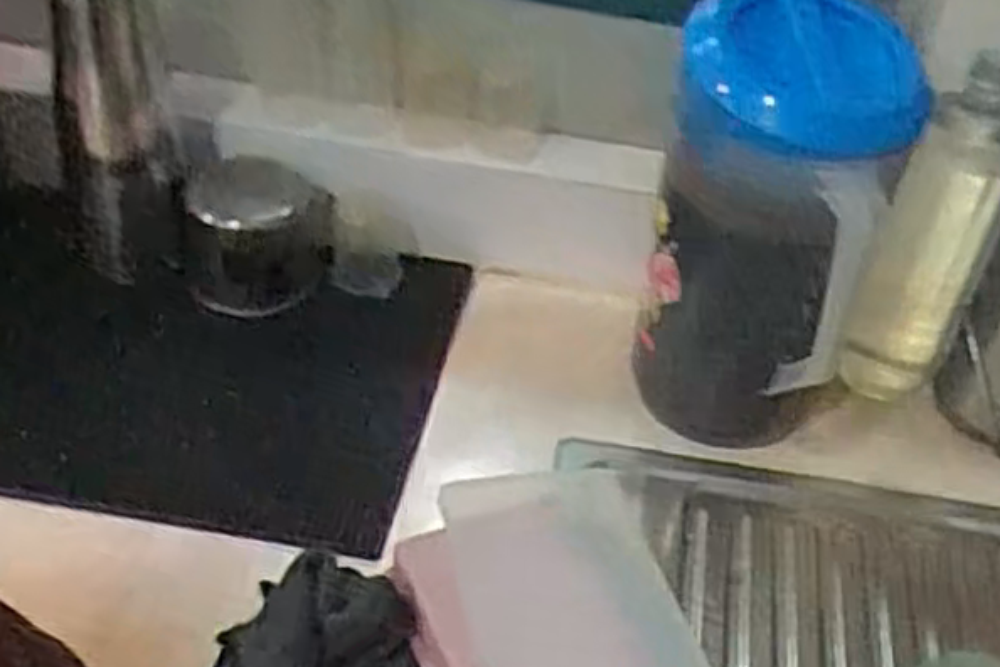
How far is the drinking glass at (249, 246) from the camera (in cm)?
90.7
